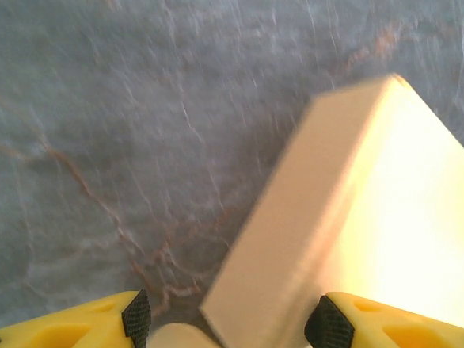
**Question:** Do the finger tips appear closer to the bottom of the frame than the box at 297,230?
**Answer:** Yes

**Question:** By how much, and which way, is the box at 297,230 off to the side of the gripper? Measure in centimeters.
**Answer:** Right 2.0 cm

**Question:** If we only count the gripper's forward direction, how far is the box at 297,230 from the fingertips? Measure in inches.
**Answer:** Roughly 0.5 in

